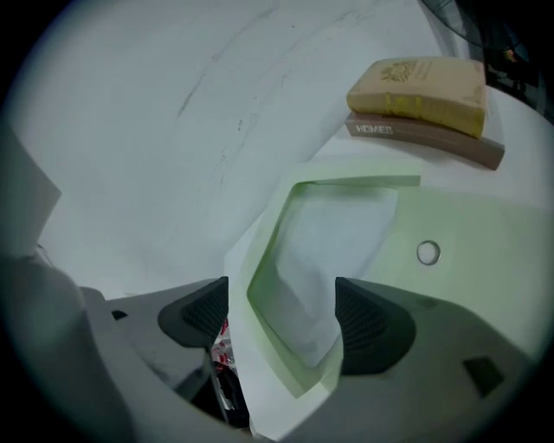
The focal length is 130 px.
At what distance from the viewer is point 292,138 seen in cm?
31.0

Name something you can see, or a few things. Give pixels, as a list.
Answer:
- pale green translucent plastic folder [467, 260]

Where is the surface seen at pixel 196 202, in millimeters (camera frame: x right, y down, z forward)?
(-248, -47, 355)

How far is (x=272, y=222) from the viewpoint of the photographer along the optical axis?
239mm

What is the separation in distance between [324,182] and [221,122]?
0.862ft

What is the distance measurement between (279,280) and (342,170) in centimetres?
22.8

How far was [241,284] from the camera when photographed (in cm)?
24.8

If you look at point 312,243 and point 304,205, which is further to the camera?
point 304,205

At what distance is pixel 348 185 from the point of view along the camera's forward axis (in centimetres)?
20.3

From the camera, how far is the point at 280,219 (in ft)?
0.761

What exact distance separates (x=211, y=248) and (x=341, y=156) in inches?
21.40

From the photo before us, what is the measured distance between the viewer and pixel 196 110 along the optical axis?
8.26 inches

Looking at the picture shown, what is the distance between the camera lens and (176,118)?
204 millimetres

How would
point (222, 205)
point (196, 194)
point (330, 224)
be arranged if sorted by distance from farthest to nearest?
point (222, 205) > point (196, 194) > point (330, 224)

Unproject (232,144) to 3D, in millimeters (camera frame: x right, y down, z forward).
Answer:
(-112, -180, 285)

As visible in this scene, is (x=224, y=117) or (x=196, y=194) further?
(x=196, y=194)

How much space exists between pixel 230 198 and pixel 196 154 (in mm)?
155

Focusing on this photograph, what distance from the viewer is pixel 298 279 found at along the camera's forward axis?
224 mm
